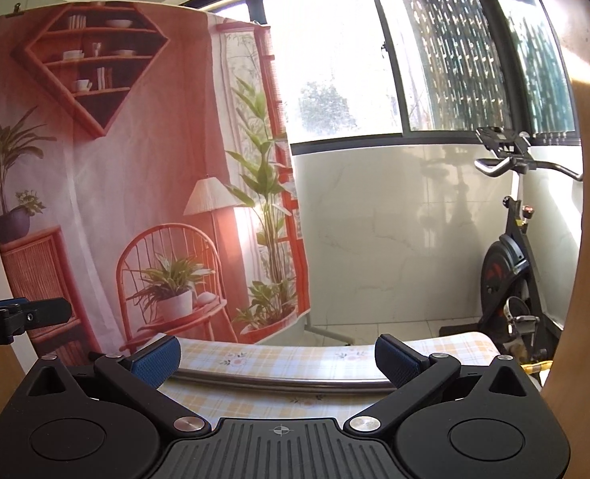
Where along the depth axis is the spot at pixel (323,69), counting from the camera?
1.458 m
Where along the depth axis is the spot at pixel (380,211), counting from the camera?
1.482 m
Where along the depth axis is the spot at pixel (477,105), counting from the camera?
1.374 m
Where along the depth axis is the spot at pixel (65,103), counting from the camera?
0.626 m
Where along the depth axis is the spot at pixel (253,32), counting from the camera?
1.147 m
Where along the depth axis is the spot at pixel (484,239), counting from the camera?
1.390 m
